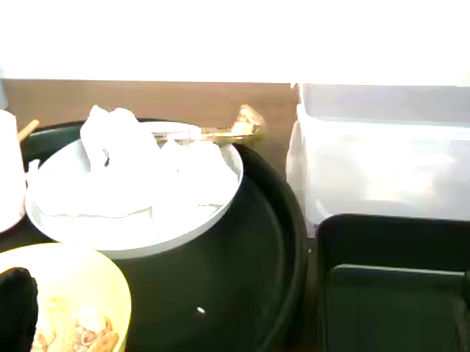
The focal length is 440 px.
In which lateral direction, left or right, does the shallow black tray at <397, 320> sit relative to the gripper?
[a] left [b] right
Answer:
[b]
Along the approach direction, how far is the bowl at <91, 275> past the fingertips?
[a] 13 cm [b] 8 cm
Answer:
[a]
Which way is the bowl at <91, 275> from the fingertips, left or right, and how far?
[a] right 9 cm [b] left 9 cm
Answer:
[b]
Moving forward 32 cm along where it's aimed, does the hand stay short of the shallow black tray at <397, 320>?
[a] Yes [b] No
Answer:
[b]
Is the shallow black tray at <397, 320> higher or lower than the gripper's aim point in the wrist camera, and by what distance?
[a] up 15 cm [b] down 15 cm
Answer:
[b]
